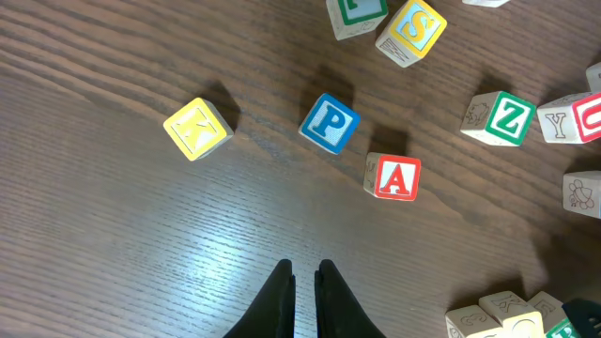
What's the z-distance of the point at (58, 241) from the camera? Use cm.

roughly 22.5 cm

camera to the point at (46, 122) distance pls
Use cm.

roughly 21.5 cm

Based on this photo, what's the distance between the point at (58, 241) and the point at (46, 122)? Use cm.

roughly 8.8 cm

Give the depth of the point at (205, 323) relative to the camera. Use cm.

roughly 23.9 cm

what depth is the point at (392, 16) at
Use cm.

roughly 22.2 cm

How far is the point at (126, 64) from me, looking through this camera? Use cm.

roughly 21.4 cm

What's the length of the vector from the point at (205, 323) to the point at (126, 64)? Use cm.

roughly 20.3 cm

